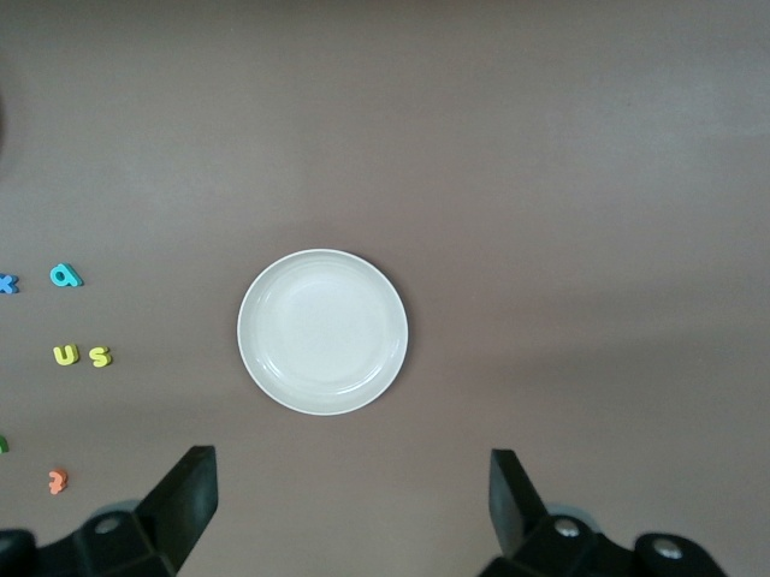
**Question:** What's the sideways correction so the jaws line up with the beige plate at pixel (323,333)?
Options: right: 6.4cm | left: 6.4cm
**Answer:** left: 6.4cm

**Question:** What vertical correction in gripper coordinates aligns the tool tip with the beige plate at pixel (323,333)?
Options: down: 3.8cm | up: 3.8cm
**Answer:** down: 3.8cm

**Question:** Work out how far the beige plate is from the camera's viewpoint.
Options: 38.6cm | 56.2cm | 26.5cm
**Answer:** 56.2cm

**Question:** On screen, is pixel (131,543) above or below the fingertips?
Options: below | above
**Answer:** below

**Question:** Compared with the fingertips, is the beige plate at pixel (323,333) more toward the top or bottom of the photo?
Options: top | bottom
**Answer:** top

